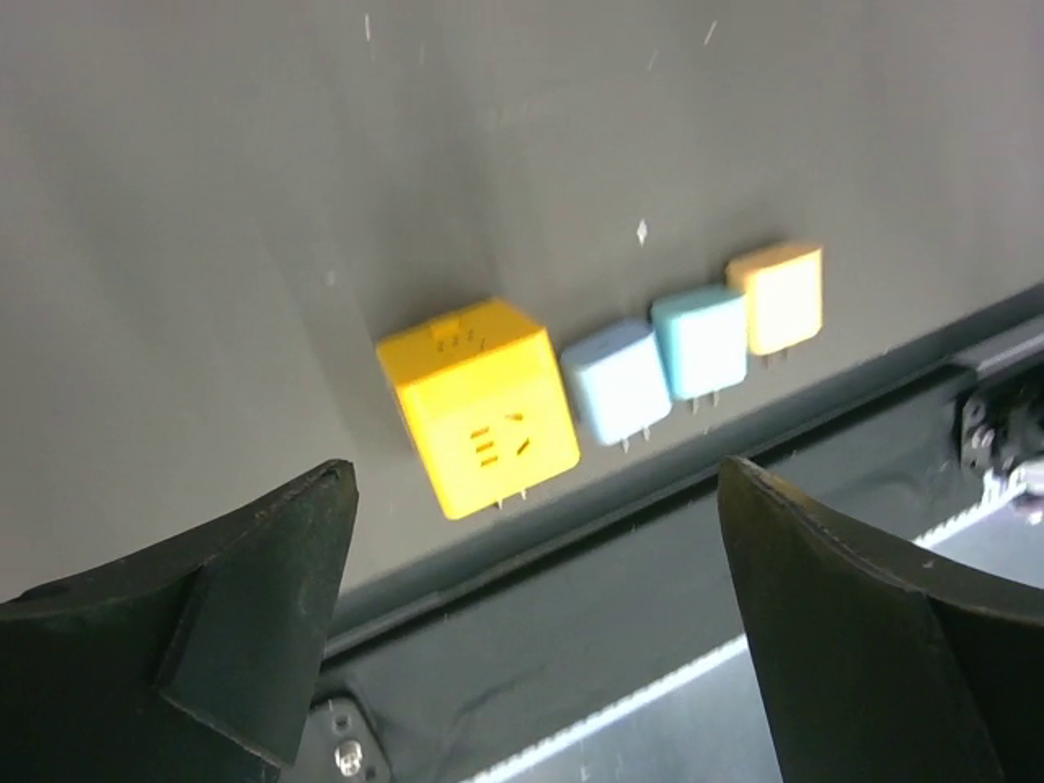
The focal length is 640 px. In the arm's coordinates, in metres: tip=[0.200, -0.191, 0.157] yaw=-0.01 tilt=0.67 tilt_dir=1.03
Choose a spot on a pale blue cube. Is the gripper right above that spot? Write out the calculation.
Pale blue cube: pixel (610, 371)
Going straight down, the gripper lands at: (447, 380)
Error right in the picture ≈ 0.082 m
Error up in the picture ≈ -0.014 m
Picture right, in the arm's axes = (cos(yaw), sin(yaw)) = (cos(-0.01), sin(-0.01)) = (1.000, -0.010)
Picture up, in the arm's axes = (-sin(yaw), cos(yaw)) = (0.010, 1.000)
Move = error right × picture right + error up × picture up = 0.082 × (1.000, -0.010) + (-0.014) × (0.010, 1.000) = (0.082, -0.015) m
Goal = tip + move = (0.200, -0.191) + (0.082, -0.015) = (0.282, -0.206) m
Distance to move = √(0.082² + (-0.015)²) = 0.083 m
Lined up (within 0.02 m)? 0.083 ≥ 0.02, so no
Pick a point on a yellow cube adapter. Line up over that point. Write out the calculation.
Yellow cube adapter: pixel (473, 374)
Going straight down, the gripper lands at: (447, 380)
Error right in the picture ≈ 0.010 m
Error up in the picture ≈ 0.001 m
Picture right, in the arm's axes = (cos(yaw), sin(yaw)) = (cos(-0.01), sin(-0.01)) = (1.000, -0.010)
Picture up, in the arm's axes = (-sin(yaw), cos(yaw)) = (0.010, 1.000)
Move = error right × picture right + error up × picture up = 0.010 × (1.000, -0.010) + 0.001 × (0.010, 1.000) = (0.010, 0.001) m
Goal = tip + move = (0.200, -0.191) + (0.010, 0.001) = (0.210, -0.190) m
Distance to move = √(0.010² + 0.001²) = 0.010 m
Lined up to begin with (within 0.02 m)? 0.010 < 0.02, so yes
